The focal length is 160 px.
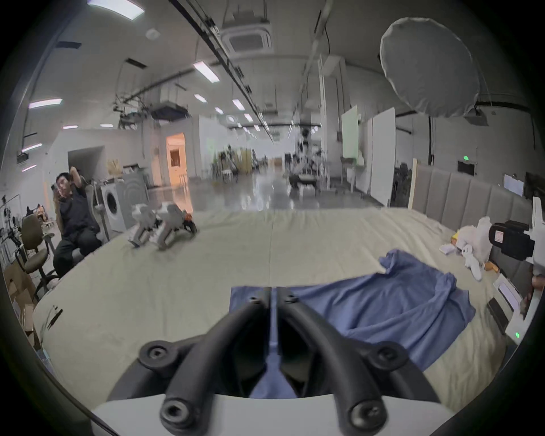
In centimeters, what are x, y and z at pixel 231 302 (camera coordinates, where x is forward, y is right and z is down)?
(34.2, -9.8, 20.0)

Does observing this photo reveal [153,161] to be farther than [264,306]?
Yes

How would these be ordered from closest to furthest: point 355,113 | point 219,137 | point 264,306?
1. point 264,306
2. point 355,113
3. point 219,137

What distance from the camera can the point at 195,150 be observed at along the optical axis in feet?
19.528

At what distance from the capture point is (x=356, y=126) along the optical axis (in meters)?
2.997

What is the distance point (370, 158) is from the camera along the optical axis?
2941 mm

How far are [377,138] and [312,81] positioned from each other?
489.6cm

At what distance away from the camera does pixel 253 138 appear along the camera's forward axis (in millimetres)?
6845

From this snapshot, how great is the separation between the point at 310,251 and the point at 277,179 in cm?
515.5

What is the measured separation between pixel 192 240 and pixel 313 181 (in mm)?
3611

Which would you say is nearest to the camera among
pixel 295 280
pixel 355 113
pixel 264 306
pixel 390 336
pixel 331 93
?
pixel 264 306

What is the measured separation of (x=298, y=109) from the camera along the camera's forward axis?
20.266ft

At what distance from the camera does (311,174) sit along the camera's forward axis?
4.074m

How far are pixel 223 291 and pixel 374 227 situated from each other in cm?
73.3

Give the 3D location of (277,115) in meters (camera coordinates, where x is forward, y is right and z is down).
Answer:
(6.441, 0.226, -4.741)

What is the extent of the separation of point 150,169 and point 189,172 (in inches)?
72.75

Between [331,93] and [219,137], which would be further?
[219,137]

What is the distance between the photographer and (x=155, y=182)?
18.860 ft

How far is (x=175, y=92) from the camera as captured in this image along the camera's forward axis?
4454mm

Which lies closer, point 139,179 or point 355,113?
point 139,179

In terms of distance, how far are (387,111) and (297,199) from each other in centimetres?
247.4

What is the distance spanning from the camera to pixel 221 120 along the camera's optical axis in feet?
21.416

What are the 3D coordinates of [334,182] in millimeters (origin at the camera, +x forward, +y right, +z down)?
(4768, 1946, -1128)
